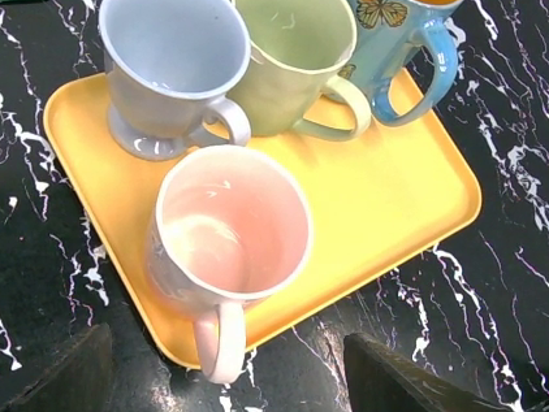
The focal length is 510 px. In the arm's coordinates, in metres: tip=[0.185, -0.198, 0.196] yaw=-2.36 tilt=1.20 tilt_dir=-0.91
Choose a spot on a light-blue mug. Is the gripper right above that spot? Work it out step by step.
Light-blue mug: pixel (401, 1)
Going straight down, the gripper lands at: (148, 397)
Offset right in the picture: about 0.128 m
Offset up in the picture: about 0.240 m
Picture right, in the arm's axes = (cos(yaw), sin(yaw)) = (cos(-2.36), sin(-2.36)) = (-0.710, -0.704)
Picture up, in the arm's axes = (-sin(yaw), cos(yaw)) = (0.704, -0.710)
Move = offset right * picture right + offset up * picture up = 0.128 * (-0.710, -0.704) + 0.240 * (0.704, -0.710) = (0.078, -0.261) m
New position = tip + move = (0.185, -0.198) + (0.078, -0.261) = (0.263, -0.459) m
Distance to move = sqrt(0.078^2 + (-0.261)^2) = 0.272 m
Lined up (within 0.02 m)? 0.272 >= 0.02, so no
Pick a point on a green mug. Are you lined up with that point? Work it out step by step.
Green mug: pixel (297, 17)
Going straight down, the gripper lands at: (148, 397)
Offset right in the picture: about 0.080 m
Offset up in the picture: about 0.264 m
Picture right, in the arm's axes = (cos(yaw), sin(yaw)) = (cos(-2.36), sin(-2.36)) = (-0.710, -0.704)
Picture up, in the arm's axes = (-sin(yaw), cos(yaw)) = (0.704, -0.710)
Move = offset right * picture right + offset up * picture up = 0.080 * (-0.710, -0.704) + 0.264 * (0.704, -0.710) = (0.129, -0.244) m
New position = tip + move = (0.185, -0.198) + (0.129, -0.244) = (0.314, -0.442) m
Distance to move = sqrt(0.129^2 + (-0.244)^2) = 0.276 m
Lined up (within 0.02 m)? 0.276 >= 0.02, so no
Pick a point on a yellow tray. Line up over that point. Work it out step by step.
Yellow tray: pixel (389, 190)
Going straight down, the gripper lands at: (148, 397)
Offset right in the picture: about 0.184 m
Offset up in the picture: about 0.171 m
Picture right, in the arm's axes = (cos(yaw), sin(yaw)) = (cos(-2.36), sin(-2.36)) = (-0.710, -0.704)
Picture up, in the arm's axes = (-sin(yaw), cos(yaw)) = (0.704, -0.710)
Move = offset right * picture right + offset up * picture up = 0.184 * (-0.710, -0.704) + 0.171 * (0.704, -0.710) = (-0.010, -0.251) m
New position = tip + move = (0.185, -0.198) + (-0.010, -0.251) = (0.175, -0.449) m
Distance to move = sqrt((-0.010)^2 + (-0.251)^2) = 0.251 m
Lined up before the move (within 0.02 m)? 0.251 >= 0.02, so no
